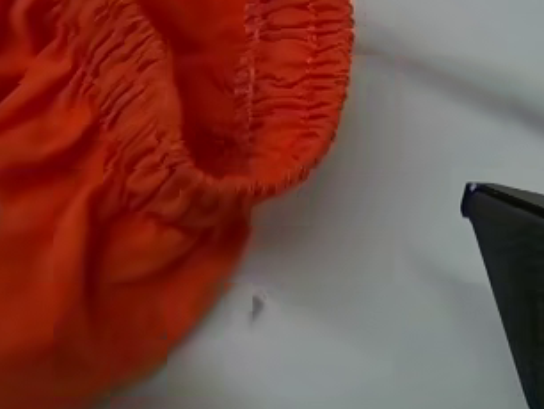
> Say the depth of the gathered elastic waistband at x=203, y=54. Answer in centimeters.
13.2
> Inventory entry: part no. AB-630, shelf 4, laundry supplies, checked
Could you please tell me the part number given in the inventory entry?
The part number is AB-630.
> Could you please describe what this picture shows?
A bunched-up orange cloth item with a gathered, stitched edge lies on a pale surface, with a dark, pointed gripper part at the right.
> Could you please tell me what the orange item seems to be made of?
Thin woven fabric
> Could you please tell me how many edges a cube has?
Twelve edges
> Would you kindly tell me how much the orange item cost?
The photo can't show its price
> Next, the distance between the gathered elastic waistband at x=203, y=54 and the surface at x=491, y=198. Answer in centimeters.
5.9
> Farther one, the surface at x=128, y=262 or the surface at x=528, y=159?
surface at x=528, y=159
